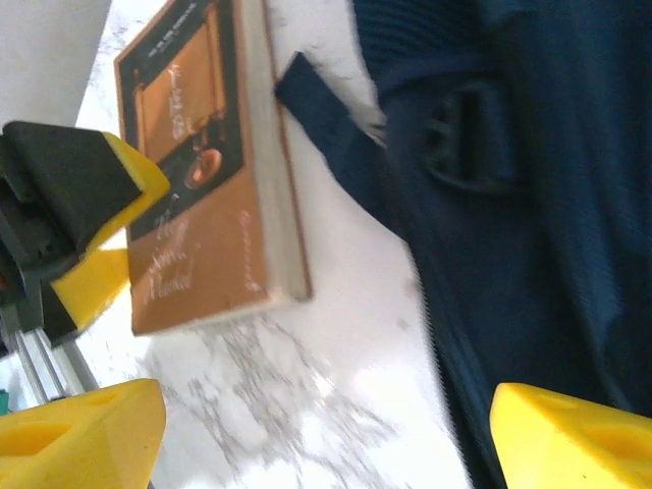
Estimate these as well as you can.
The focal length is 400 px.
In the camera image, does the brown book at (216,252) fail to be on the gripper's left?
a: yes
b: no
b

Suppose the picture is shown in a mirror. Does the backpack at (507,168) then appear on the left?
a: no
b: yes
b

